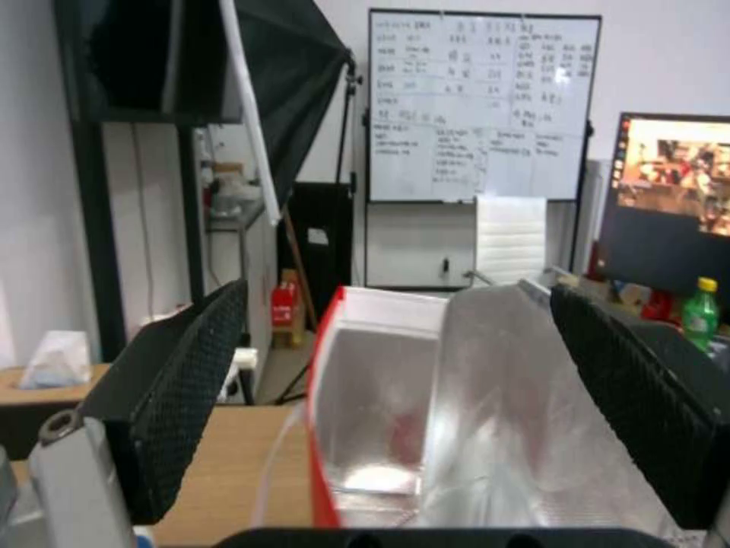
Question: Looking at this photo, is the point at (300, 208) or the point at (94, 313) farther from where the picture was taken? Reply in plain English.
Answer: Looks like the point at (300, 208).

Question: Estimate, in the real 3D scene, the distance from the point at (493, 74) to the point at (414, 243). I need it in cm. Reply in plain English.
Answer: They're about 100 cm apart.

Question: How far is the point at (269, 116) away from the point at (87, 294)? I need it in cm. Reply in plain English.
Answer: They're about 59 cm apart.

Question: Give me the direct distance from the point at (94, 313) to the point at (582, 190). I need it in cm. Reply in plain English.
Answer: That's roughly 283 cm.

Question: Depth check: is the point at (493, 74) in front of the point at (414, 243) from the camera's point of view? Return a boolean.
Answer: True

Question: Compare the depth of the point at (582, 190) and the point at (87, 294). Which is farther? Reply in plain English.
Answer: The point at (582, 190) lies farther out.

